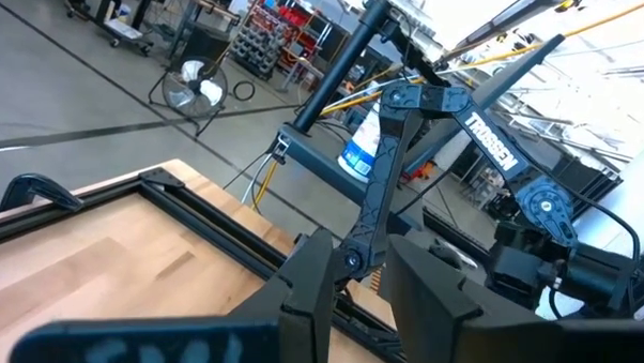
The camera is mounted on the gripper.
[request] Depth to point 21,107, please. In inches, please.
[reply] Approximately 79.7 inches.
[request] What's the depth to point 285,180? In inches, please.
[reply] Approximately 123.0 inches.
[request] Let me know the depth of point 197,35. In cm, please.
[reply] Approximately 345.3 centimeters.
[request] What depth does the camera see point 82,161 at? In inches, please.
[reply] Approximately 76.3 inches.
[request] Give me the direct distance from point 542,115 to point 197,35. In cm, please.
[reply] Approximately 406.0 centimeters.
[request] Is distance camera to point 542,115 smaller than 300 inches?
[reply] Yes.
